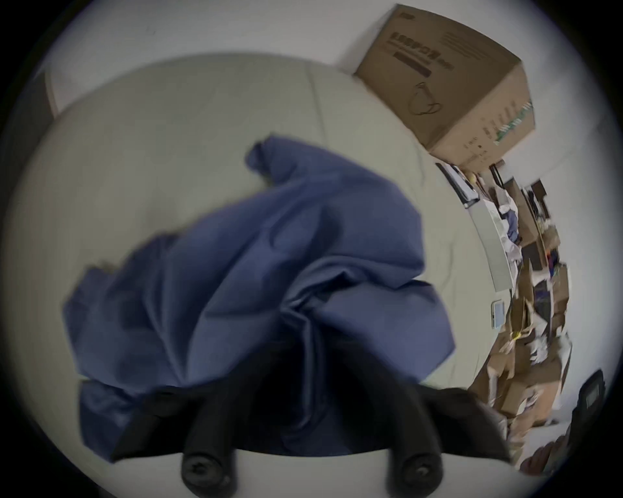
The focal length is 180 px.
Q: distance camera the surface at 312,119
A: 27.3 centimeters
B: 2.9 centimeters
C: 12.9 centimeters
D: 6.1 centimeters
A: A
Q: Is the surface at 456,236 nearer the camera than the surface at 421,133, or is it the reverse?
A: the surface at 421,133
B: the surface at 456,236
A: B
Q: How much is the distance from the surface at 344,108 to the surface at 471,258?
A: 336.6 centimeters
B: 45.9 centimeters
C: 89.2 centimeters
D: 173.3 centimeters
A: B
Q: If you measured straight from the surface at 421,133 to the surface at 456,236 with a ruler, what would you get?
A: 20.1 centimeters
B: 37.1 centimeters
A: B
Q: Is the surface at 344,108 out past 50 centimeters from the camera?
A: Yes
B: No
A: B
Q: What is the distance between the camera and the surface at 225,221?
A: 31.3 centimeters
B: 15.3 centimeters
C: 3.6 centimeters
D: 7.5 centimeters
A: B
